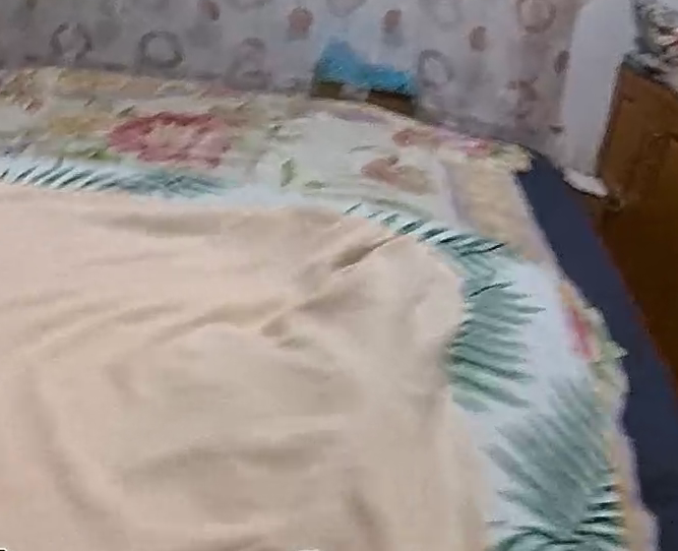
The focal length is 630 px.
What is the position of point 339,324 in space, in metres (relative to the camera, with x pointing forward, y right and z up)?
(0.277, 0.000, -0.021)

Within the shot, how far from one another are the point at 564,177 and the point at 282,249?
1287mm

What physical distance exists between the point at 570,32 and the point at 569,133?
371 millimetres

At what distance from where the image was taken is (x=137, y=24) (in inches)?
79.01

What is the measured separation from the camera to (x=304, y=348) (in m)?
0.267

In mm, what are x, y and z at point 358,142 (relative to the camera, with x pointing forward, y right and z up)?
(1318, 50, 278)

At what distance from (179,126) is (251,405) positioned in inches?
44.00

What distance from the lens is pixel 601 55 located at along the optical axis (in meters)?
2.025

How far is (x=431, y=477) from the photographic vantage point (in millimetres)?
226

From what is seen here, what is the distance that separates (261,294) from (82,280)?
0.088 m

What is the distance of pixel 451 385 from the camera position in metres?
0.275

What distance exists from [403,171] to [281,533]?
108.8 cm

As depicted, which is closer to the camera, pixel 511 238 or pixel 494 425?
pixel 494 425

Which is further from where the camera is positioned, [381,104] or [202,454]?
[381,104]

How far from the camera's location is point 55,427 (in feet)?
0.700

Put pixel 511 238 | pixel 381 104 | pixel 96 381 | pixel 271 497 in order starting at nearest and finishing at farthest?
pixel 271 497, pixel 96 381, pixel 511 238, pixel 381 104

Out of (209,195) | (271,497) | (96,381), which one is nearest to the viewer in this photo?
(271,497)

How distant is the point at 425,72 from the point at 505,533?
2024mm

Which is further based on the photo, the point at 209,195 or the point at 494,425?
the point at 209,195

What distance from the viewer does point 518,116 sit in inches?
82.98

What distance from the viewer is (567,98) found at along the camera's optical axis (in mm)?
2099

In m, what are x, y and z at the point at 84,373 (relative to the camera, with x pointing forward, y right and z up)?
(0.240, -0.103, -0.039)

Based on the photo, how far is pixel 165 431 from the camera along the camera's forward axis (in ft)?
0.732
